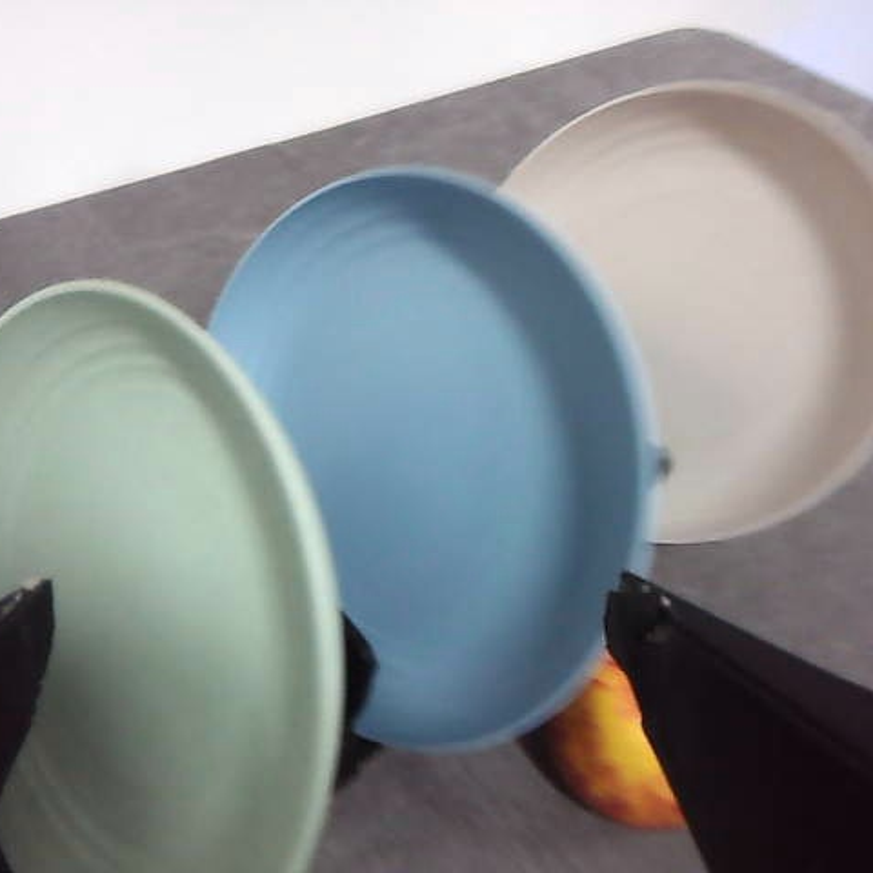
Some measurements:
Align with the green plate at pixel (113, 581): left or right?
left
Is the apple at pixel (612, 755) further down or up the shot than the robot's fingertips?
down
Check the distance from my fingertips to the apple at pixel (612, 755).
20.1 cm
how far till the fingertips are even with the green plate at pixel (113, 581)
10.8 cm
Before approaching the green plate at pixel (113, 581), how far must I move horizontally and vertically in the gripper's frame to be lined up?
left 6.8 cm / down 5.9 cm
